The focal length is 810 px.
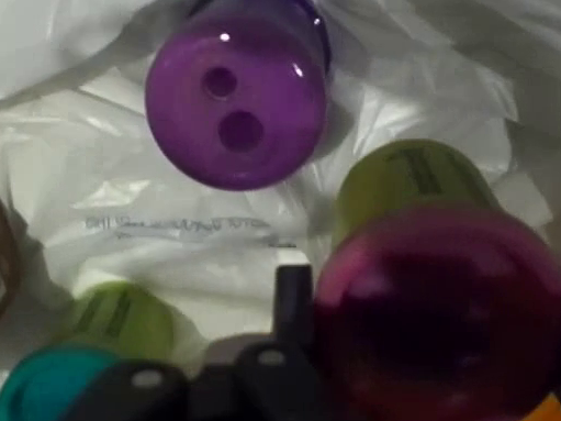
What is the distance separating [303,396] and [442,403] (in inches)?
1.88

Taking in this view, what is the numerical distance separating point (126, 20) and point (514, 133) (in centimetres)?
12.1

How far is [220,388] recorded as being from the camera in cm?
12.5

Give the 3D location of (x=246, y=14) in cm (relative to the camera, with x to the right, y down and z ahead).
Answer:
(-0.8, -4.8, 19.6)

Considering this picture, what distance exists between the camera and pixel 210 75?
192 mm

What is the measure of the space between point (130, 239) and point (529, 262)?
0.505 feet

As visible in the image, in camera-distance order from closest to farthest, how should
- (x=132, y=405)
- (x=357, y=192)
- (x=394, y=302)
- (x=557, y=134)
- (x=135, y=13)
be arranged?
(x=132, y=405)
(x=394, y=302)
(x=357, y=192)
(x=135, y=13)
(x=557, y=134)

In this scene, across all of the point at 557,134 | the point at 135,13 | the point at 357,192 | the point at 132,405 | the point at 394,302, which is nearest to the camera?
the point at 132,405

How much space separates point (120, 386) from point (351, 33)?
0.483ft

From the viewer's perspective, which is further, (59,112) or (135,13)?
(59,112)

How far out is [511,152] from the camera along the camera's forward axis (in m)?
0.249

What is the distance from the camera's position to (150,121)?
19.9 cm

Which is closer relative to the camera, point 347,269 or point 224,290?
point 347,269

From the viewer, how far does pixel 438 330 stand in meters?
0.149

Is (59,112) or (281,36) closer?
(281,36)

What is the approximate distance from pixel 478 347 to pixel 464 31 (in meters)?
0.109

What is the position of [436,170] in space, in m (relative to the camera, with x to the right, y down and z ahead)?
(0.034, -0.009, 0.175)

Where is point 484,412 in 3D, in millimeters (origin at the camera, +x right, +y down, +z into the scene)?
(38, 38, 152)

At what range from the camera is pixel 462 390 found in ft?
0.495

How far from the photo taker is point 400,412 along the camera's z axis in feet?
0.502

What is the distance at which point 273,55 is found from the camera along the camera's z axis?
19.1cm

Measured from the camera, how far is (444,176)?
172 millimetres
